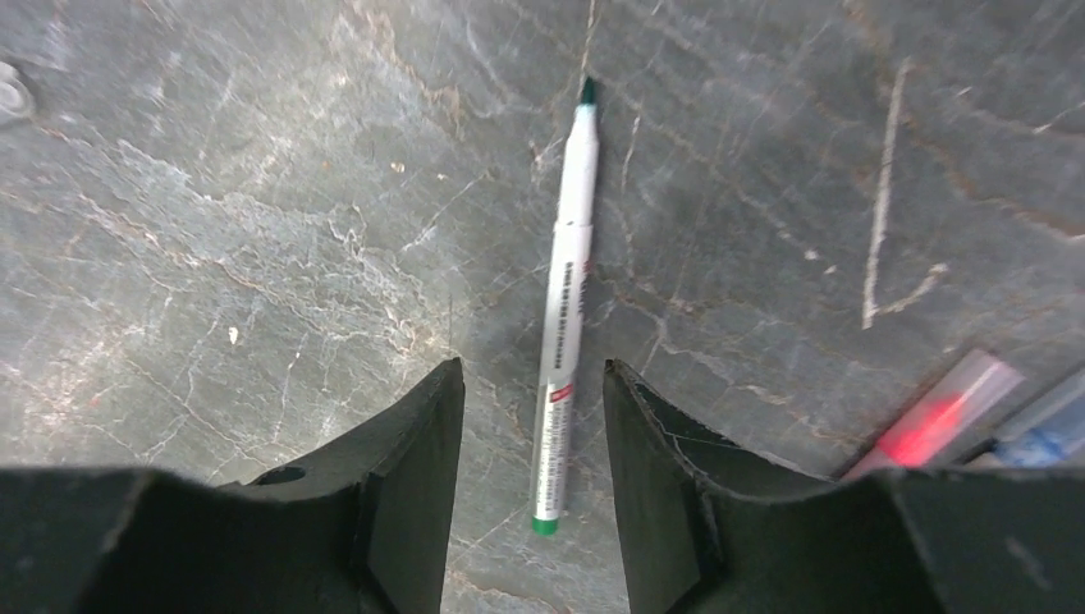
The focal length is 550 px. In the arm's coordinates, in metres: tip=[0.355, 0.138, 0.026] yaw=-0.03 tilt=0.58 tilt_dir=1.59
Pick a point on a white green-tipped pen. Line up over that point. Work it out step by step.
White green-tipped pen: pixel (567, 308)
Spot straight below the gripper: (535, 357)
Error right in the image ≈ 0.009 m
Error up in the image ≈ 0.016 m
Image right, in the arm's axes = (cos(yaw), sin(yaw)) = (cos(-0.03), sin(-0.03)) = (1.000, -0.030)
Image up, in the arm's axes = (-sin(yaw), cos(yaw)) = (0.030, 1.000)
Move = error right × image right + error up × image up = 0.009 × (1.000, -0.030) + 0.016 × (0.030, 1.000) = (0.009, 0.016) m
New position = tip + move = (0.355, 0.138) + (0.009, 0.016) = (0.364, 0.154) m
Distance to move = √(0.009² + 0.016²) = 0.018 m
Lined up to begin with (within 0.02 m)? 0.018 < 0.02, so yes
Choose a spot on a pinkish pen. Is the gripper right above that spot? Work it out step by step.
Pinkish pen: pixel (941, 420)
Spot straight below the gripper: (535, 357)
Error right in the image ≈ 0.115 m
Error up in the image ≈ -0.016 m
Image right, in the arm's axes = (cos(yaw), sin(yaw)) = (cos(-0.03), sin(-0.03)) = (1.000, -0.030)
Image up, in the arm's axes = (-sin(yaw), cos(yaw)) = (0.030, 1.000)
Move = error right × image right + error up × image up = 0.115 × (1.000, -0.030) + (-0.016) × (0.030, 1.000) = (0.115, -0.019) m
New position = tip + move = (0.355, 0.138) + (0.115, -0.019) = (0.470, 0.119) m
Distance to move = √(0.115² + (-0.019)²) = 0.117 m
Lined up (within 0.02 m)? 0.117 ≥ 0.02, so no
